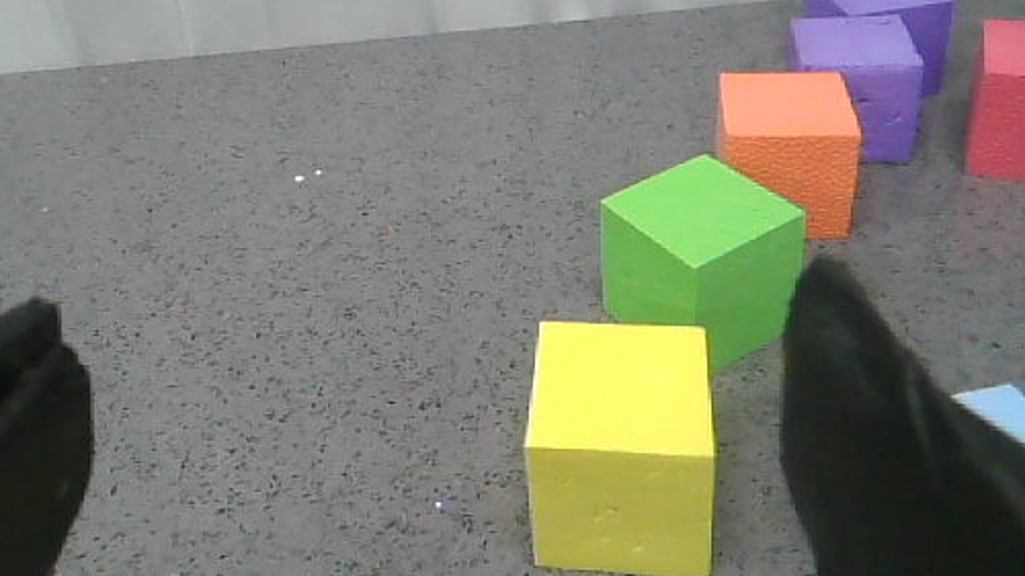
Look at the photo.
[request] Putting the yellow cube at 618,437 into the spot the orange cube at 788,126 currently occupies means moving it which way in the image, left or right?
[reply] right
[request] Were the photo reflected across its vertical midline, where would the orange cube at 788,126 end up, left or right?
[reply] left
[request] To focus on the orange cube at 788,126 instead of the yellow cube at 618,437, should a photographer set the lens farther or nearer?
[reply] farther
